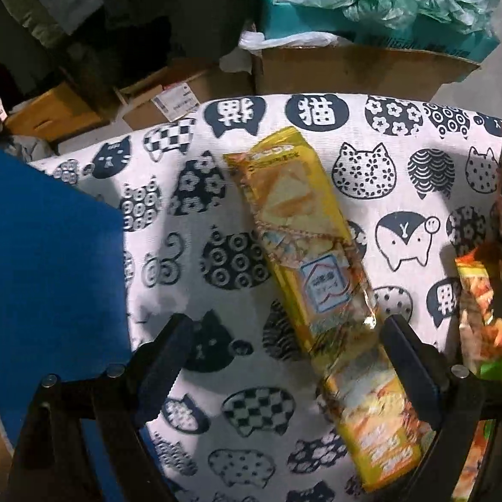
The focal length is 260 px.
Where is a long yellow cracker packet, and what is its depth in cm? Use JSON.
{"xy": [295, 255], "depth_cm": 11.4}
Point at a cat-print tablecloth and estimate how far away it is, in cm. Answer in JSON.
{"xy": [394, 168], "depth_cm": 15.1}
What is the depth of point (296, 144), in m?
0.123
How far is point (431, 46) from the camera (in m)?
0.232
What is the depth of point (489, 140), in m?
0.148
